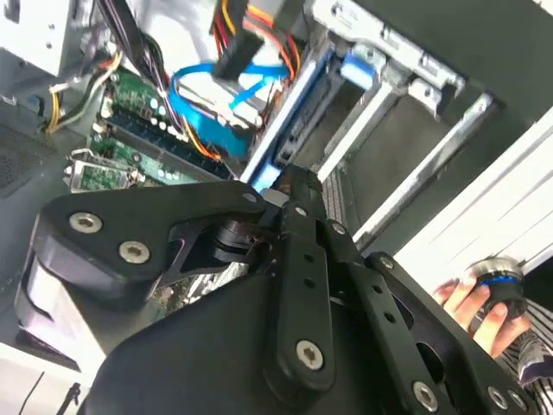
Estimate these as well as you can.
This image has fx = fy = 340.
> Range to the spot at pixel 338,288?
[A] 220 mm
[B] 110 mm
B
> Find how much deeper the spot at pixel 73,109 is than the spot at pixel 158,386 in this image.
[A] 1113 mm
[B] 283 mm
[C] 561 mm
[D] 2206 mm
B
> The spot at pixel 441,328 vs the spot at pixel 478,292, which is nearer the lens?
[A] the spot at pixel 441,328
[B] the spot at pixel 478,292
A
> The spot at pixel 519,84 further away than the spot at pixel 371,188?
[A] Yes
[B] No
B
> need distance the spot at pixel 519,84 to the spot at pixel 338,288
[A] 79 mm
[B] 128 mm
B
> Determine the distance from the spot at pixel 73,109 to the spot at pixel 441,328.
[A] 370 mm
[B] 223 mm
A
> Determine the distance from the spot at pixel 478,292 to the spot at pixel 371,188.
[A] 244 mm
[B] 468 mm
A
